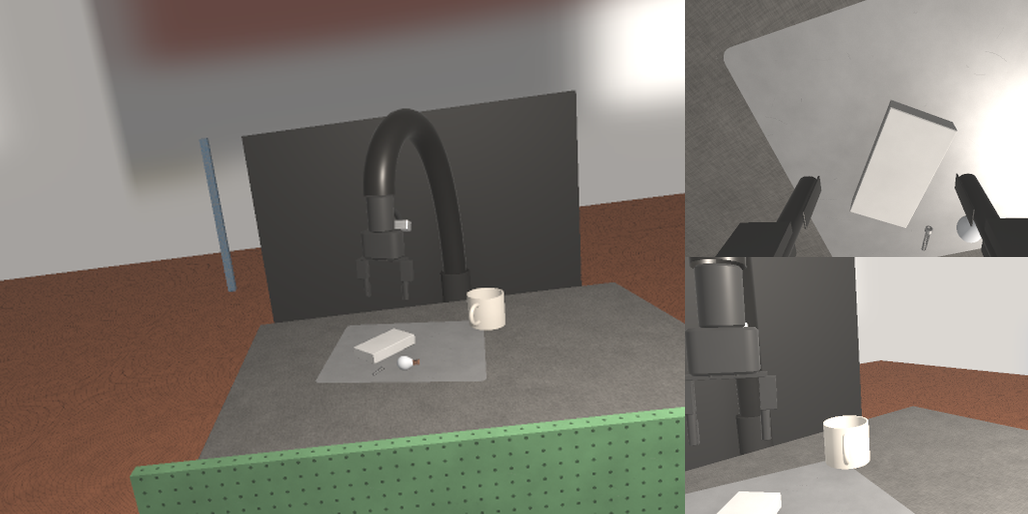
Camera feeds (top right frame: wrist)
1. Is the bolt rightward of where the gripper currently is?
yes
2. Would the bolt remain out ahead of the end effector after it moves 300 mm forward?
no
